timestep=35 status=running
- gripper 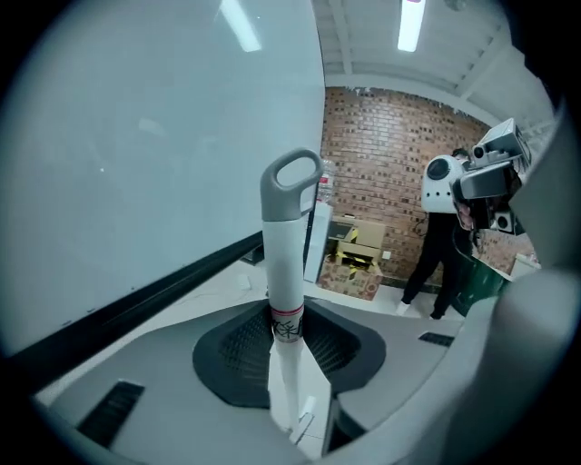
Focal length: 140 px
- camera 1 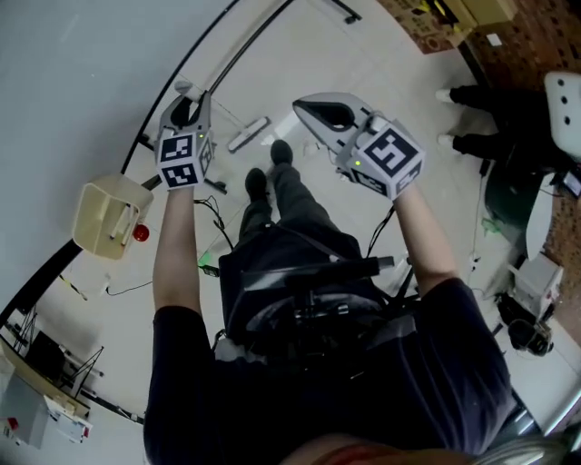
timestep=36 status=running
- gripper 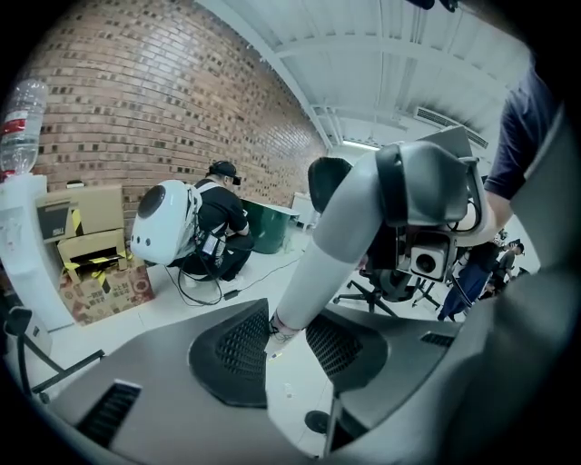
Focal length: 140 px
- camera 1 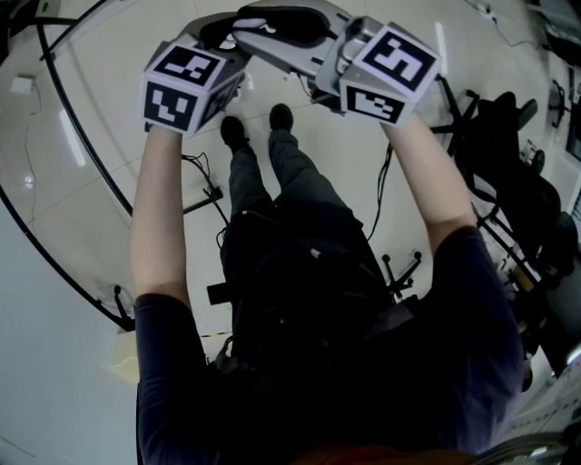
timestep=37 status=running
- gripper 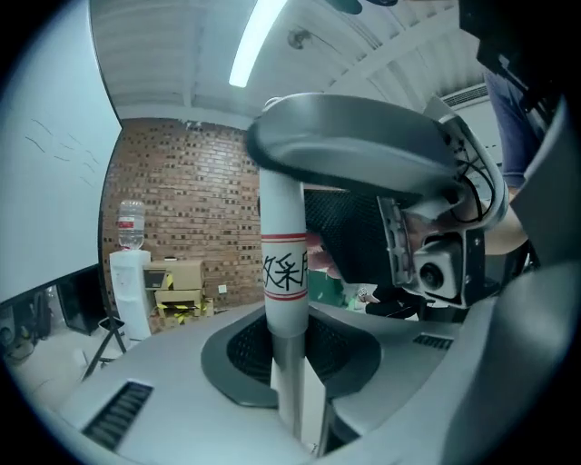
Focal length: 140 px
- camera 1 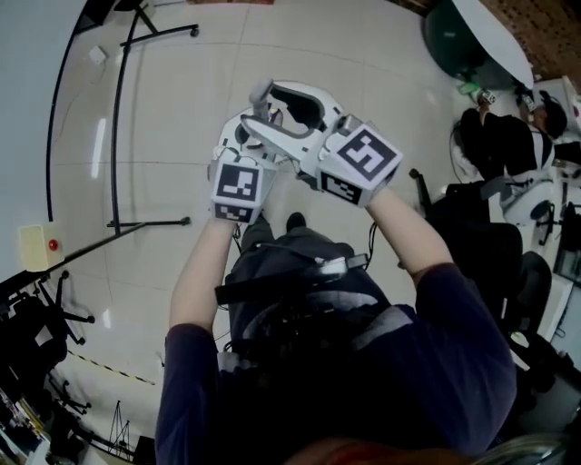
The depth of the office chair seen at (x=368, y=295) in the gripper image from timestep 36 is 112.5 cm.
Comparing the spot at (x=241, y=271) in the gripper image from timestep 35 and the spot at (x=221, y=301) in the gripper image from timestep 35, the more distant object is the spot at (x=241, y=271) in the gripper image from timestep 35.
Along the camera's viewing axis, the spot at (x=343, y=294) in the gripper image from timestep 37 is 158.4 cm out.
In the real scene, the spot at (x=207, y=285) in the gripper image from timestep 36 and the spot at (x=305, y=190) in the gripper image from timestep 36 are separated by 326.4 cm, point to point.
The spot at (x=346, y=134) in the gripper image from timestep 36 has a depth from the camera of 342.2 cm.
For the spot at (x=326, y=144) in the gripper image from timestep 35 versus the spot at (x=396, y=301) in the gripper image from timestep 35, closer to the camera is the spot at (x=396, y=301) in the gripper image from timestep 35.
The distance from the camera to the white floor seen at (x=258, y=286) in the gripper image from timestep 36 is 118.6 cm.
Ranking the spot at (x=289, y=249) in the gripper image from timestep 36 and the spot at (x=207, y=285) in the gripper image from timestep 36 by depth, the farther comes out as the spot at (x=289, y=249) in the gripper image from timestep 36.
